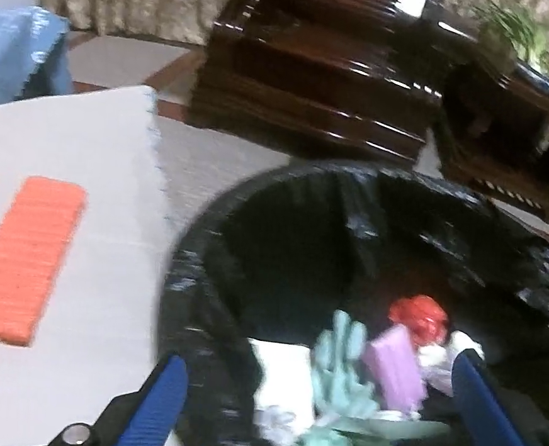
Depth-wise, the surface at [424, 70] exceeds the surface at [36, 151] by 728mm.
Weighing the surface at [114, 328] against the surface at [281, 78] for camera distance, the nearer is the surface at [114, 328].
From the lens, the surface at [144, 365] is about 211mm away.
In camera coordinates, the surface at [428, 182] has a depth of 355mm.
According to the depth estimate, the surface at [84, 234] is 271mm from the camera.
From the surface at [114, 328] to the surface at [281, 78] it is 1052mm.
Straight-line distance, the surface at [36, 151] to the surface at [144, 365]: 250mm.
